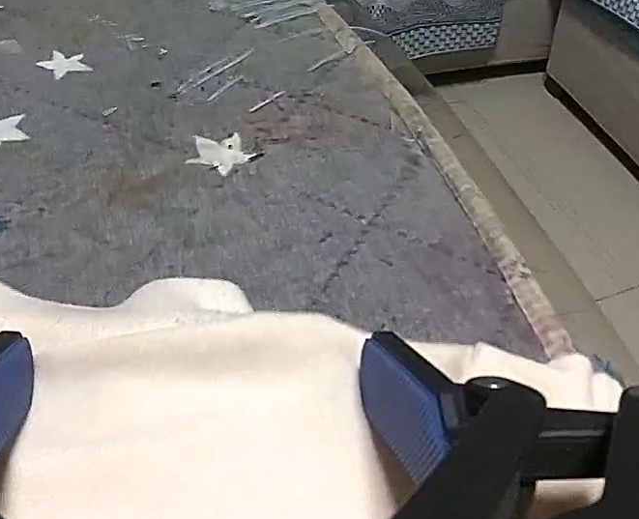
1. Is the spot at pixel [408, 440] nearer the camera than the cream garment at [158, 345], or is it the reverse? Tell me briefly.
The spot at pixel [408, 440] is in front.
2. Is the spot at pixel [272, 398] nearer the camera than the spot at pixel [453, 181], or is it the reverse? Tell me briefly.
The spot at pixel [272, 398] is in front.
3. Is the spot at pixel [152, 207] nearer the camera than the spot at pixel [614, 97], or is it the reverse? Tell me briefly.
The spot at pixel [152, 207] is in front.
4. Is the spot at pixel [277, 133] nearer the camera than the spot at pixel [391, 440], or is it the reverse? Tell me briefly.
The spot at pixel [391, 440] is in front.
5. How far is the cream garment at [158, 345] from the spot at pixel [453, 181], in centimeters? Tell me briefly.
Around 12.7 cm, point to point.
6. Please estimate how far the spot at pixel [152, 207] lies from the spot at pixel [272, 398]. Report lengths in centimeters. Tell me briefly.
approx 9.9 cm
7. What is the true 3D distance from the spot at pixel [277, 133] to the spot at pixel [391, 440], in centimeters? Tell me briefly.
Just about 15.9 cm.
8. I'd like to know the distance between the spot at pixel [614, 97] and the spot at pixel [408, 440]. Report lengths in centimeters. Tell me briefly.
Looks like 140.2 cm.
